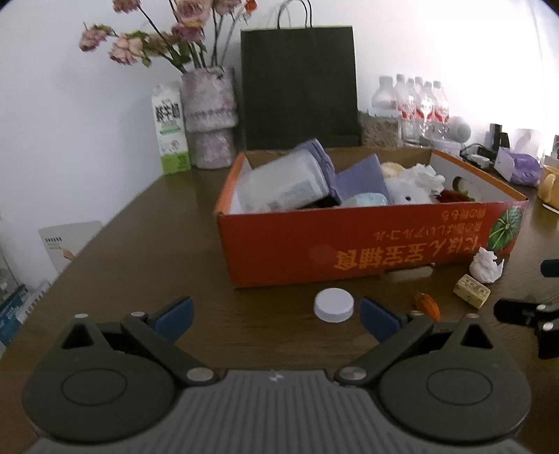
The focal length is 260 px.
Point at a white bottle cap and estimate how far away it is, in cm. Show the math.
Pixel: (332, 303)
Opposite edges: (314, 305), (353, 305)
Span in the image = 353 - 314 = 39 px
Actual span ≈ 3.0 cm
Depth = focal length * actual span / span in the image = 260 * 3.0 / 39 = 20.0 cm
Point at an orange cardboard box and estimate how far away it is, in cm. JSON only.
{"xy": [297, 246], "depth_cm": 19.8}
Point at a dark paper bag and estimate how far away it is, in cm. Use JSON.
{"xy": [299, 87], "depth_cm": 50.5}
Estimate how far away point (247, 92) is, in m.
0.510
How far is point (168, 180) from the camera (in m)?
0.553
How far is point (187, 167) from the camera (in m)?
0.612
